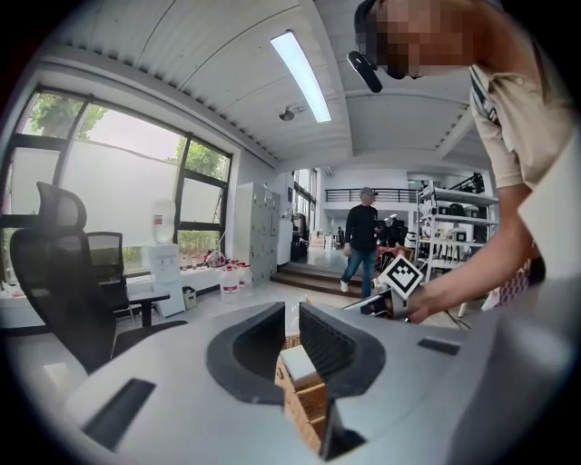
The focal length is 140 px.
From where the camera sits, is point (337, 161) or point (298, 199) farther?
point (298, 199)

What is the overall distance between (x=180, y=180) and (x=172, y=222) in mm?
872

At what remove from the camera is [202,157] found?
2022 mm

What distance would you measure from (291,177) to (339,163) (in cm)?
197.9

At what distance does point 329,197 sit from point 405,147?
3.263 meters

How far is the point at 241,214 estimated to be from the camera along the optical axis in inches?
91.99

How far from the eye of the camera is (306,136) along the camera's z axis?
2353mm

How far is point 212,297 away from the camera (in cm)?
182.3

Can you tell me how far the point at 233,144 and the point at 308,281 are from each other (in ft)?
9.838

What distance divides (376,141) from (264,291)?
358.5 cm

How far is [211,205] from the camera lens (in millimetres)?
2341

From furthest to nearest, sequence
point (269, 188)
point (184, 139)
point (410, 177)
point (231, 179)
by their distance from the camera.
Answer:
point (410, 177), point (269, 188), point (231, 179), point (184, 139)

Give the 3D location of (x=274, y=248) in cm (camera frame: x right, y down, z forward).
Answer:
(-38.3, 31.4, 289.1)

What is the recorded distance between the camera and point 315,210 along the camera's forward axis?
17.512 feet

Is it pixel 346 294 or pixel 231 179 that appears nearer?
pixel 346 294

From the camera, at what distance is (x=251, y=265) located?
7.507ft

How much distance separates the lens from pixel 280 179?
374.6cm

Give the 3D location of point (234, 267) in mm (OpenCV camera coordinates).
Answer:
(-891, 520, 1981)

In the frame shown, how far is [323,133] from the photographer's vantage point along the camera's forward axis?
2201mm

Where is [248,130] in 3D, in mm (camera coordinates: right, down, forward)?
(-845, -1981, 2179)

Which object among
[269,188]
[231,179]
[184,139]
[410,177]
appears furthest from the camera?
[410,177]

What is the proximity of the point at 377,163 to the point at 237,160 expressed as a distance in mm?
2925

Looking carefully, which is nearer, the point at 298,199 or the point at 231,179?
the point at 231,179
